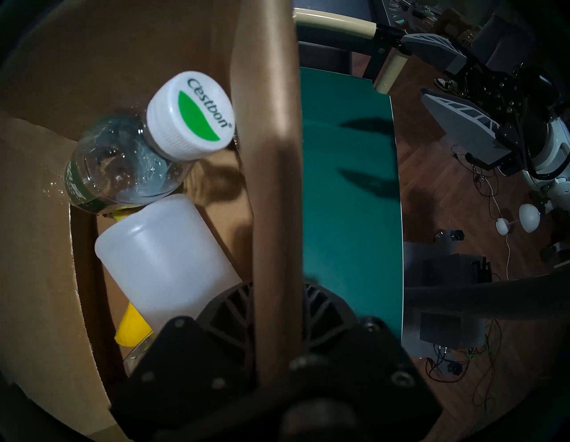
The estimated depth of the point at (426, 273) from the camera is 35.0 in.
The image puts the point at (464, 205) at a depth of 48.2 in.
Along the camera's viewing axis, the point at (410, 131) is 52.8 in out.
